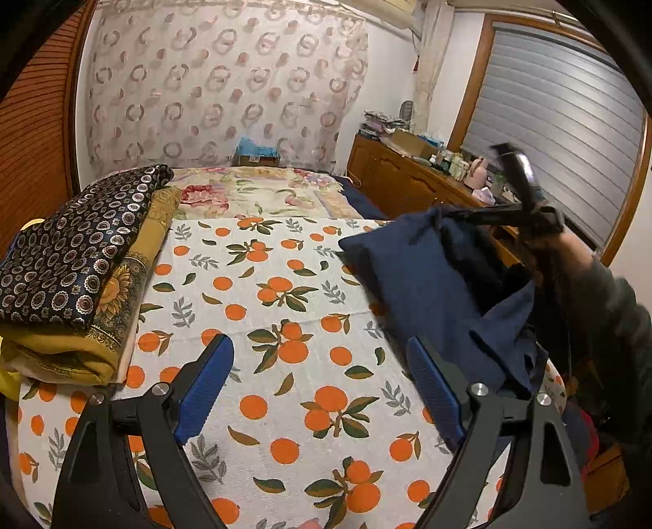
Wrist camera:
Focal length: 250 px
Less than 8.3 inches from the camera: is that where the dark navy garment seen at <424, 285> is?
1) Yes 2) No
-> 2
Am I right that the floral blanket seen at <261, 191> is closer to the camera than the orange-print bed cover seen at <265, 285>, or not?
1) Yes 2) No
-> 2
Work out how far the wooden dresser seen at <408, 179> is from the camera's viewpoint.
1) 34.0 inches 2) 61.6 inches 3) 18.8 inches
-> 2
